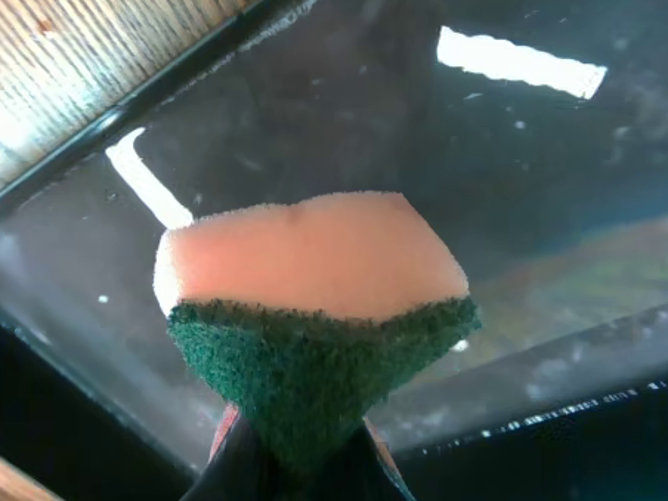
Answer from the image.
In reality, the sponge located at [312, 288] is 42mm wide.
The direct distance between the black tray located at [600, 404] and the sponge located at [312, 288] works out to 166mm.
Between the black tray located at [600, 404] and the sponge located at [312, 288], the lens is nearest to the sponge.
